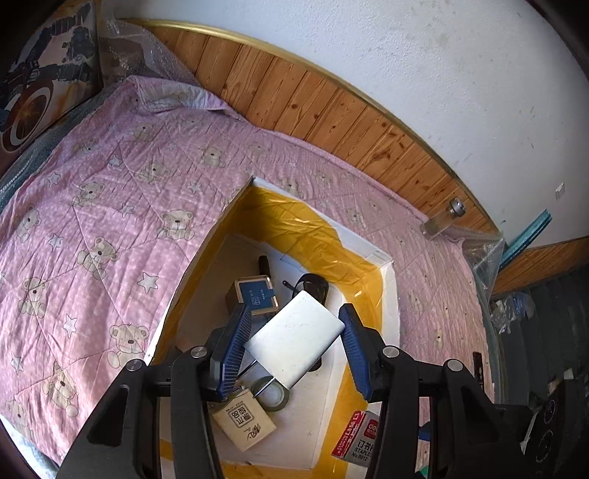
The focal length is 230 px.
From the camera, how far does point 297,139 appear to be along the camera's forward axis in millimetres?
589

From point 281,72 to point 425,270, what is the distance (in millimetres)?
667

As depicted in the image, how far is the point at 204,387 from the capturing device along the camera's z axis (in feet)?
0.206

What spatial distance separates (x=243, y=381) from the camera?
9.17 inches

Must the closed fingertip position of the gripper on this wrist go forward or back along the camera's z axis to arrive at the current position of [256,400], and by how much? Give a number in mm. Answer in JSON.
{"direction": "forward", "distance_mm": 79}

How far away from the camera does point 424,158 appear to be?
23.31 inches

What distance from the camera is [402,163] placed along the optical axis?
620 mm

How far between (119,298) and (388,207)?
70.9 cm

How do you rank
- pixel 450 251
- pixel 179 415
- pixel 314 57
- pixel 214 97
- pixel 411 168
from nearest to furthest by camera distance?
pixel 179 415 → pixel 314 57 → pixel 214 97 → pixel 411 168 → pixel 450 251

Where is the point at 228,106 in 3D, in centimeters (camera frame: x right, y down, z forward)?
(-17.4, -38.1, 49.6)

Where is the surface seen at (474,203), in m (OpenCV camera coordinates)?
(0.731, -0.188, 0.692)

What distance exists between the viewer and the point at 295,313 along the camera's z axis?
108mm

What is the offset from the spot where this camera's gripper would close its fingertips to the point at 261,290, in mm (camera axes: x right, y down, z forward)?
(-39, 13, 129)

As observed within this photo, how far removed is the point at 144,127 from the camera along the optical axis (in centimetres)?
34.8

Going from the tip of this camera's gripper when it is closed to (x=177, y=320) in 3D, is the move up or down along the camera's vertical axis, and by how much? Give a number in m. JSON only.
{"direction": "down", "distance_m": 0.034}

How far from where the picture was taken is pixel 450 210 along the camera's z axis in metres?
0.630

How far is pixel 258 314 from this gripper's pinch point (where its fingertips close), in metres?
0.126

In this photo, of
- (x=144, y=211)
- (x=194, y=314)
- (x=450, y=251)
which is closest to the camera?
(x=194, y=314)

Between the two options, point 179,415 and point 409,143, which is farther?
point 409,143

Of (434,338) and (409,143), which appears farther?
(409,143)

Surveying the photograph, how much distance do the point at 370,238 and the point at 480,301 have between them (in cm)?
73.7

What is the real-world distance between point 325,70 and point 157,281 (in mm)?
574

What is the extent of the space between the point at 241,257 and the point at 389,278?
0.212m

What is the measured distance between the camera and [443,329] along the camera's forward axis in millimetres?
481

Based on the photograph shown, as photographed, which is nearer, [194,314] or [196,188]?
[194,314]

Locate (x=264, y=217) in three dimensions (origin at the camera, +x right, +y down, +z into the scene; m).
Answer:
(-0.040, -0.042, 0.295)

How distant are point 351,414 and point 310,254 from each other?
0.229 meters
